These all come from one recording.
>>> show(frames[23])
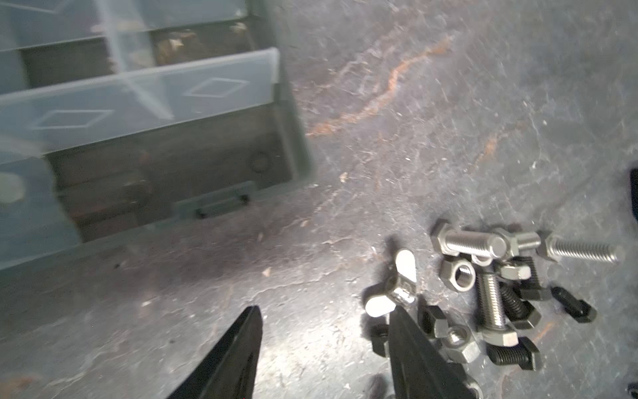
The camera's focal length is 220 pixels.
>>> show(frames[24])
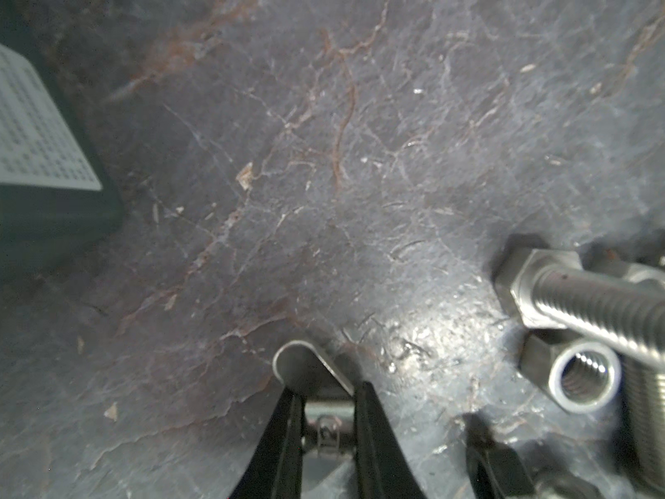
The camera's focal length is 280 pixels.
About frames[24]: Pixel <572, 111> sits 9.3 cm from the camera.
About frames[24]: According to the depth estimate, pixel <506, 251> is 9.8 cm from the camera.
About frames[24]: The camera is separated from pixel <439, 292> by 9.8 cm.
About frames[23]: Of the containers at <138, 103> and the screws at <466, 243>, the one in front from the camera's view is the containers.
